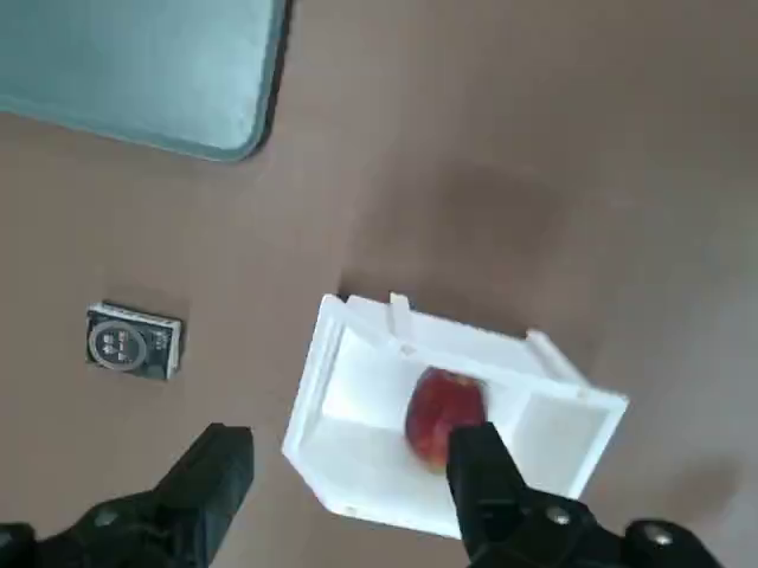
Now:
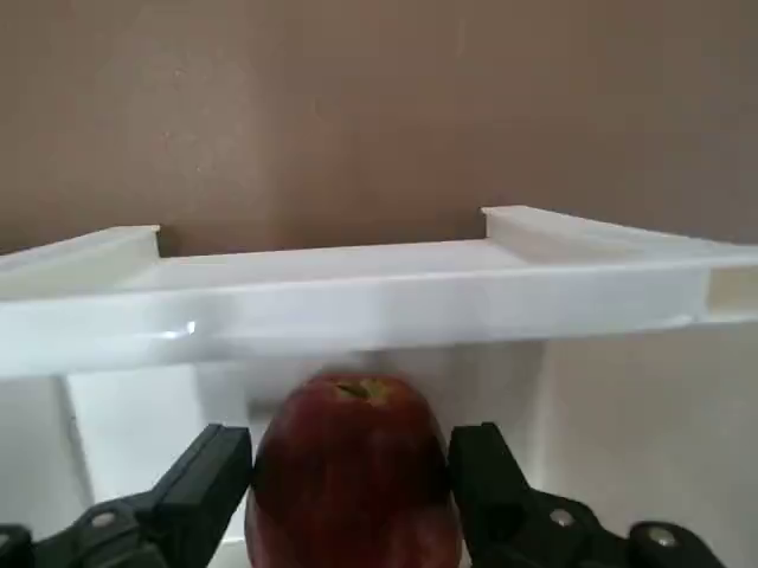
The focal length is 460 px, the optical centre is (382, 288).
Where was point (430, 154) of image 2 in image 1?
[515, 302]
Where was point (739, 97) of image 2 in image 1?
[640, 319]
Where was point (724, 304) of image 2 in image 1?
[580, 398]
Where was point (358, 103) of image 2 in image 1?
[496, 277]
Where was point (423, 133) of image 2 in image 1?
[516, 294]
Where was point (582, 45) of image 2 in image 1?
[587, 282]
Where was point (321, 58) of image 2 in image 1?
[490, 257]
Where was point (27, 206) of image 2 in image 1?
[361, 273]
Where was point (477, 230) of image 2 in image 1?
[522, 335]
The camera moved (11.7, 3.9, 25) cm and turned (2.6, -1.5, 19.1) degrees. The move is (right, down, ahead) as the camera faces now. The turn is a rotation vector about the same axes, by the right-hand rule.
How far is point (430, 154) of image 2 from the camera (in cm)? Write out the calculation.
Same point in image 1: (515, 302)
Lens distortion: small
With the camera's turn undone = (515, 302) rotated by (-2.6, 1.5, -19.1) degrees = (529, 276)
Disparity in y = 276 − 154 = 122 px
Pixels from centre = 276 − 288 = -12 px
Depth = (focal length × move down − pixels from centre × move ahead) / disparity = (460 × 3.9 − (-12) × 25) / 122 = (1794 − (-300)) / 122 = 2094 / 122 = 17.2 cm
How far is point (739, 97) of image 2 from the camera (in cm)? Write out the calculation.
Same point in image 1: (640, 319)
Lens distortion: small
With the camera's turn undone = (640, 319) rotated by (-2.6, 1.5, -19.1) degrees = (655, 251)
Disparity in y = 251 − 97 = 154 px
Pixels from centre = 251 − 288 = -37 px
Depth = (focal length × move down − pixels from centre × move ahead) / disparity = (460 × 3.9 − (-37) × 25) / 154 = (1794 − (-925)) / 154 = 2719 / 154 = 17.7 cm
